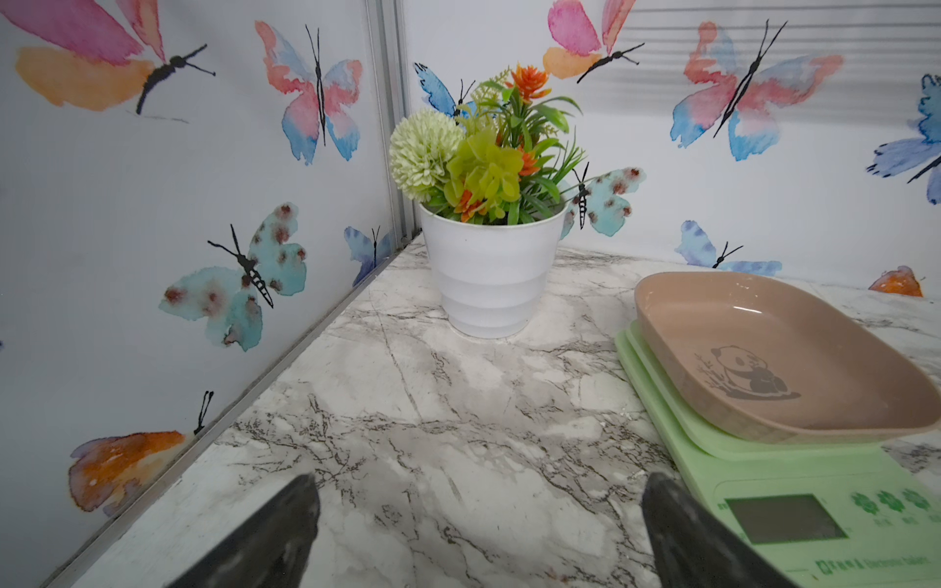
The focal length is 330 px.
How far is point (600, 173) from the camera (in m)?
0.445
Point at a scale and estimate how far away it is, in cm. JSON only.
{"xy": [794, 488], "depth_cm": 18.5}
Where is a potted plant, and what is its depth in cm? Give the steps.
Pixel: (492, 275)
Opposite edges: (470, 102), (542, 290)
Span in the image = sqrt((542 - 470)^2 + (290 - 102)^2) = 201 px
Physical span ≈ 14.8 cm
Depth = focal length * physical span / span in the image = 330 * 14.8 / 201 = 24.3 cm
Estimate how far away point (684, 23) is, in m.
0.348
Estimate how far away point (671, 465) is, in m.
0.216
